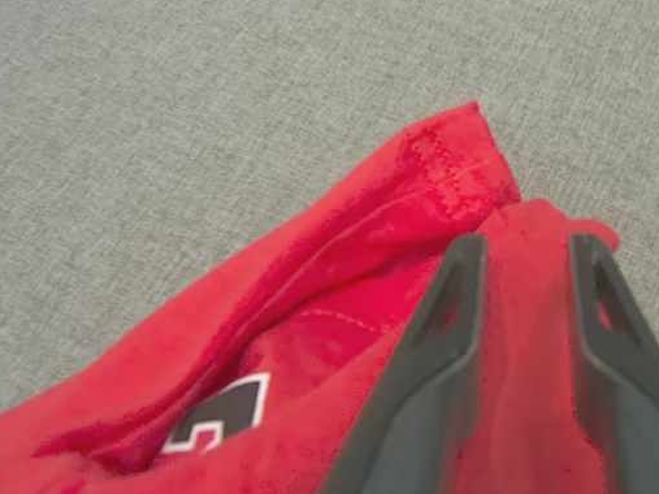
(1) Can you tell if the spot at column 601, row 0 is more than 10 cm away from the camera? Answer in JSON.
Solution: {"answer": true}
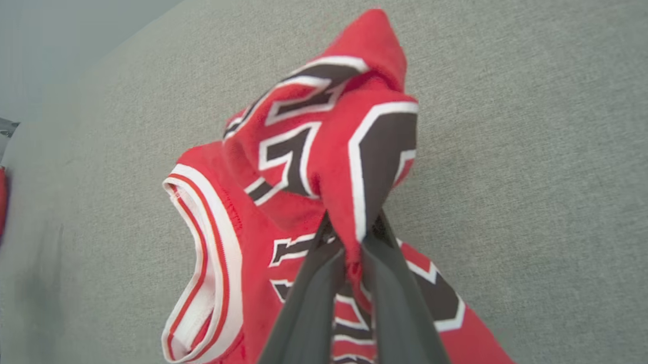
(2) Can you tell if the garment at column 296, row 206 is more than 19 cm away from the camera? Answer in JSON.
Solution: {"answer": false}
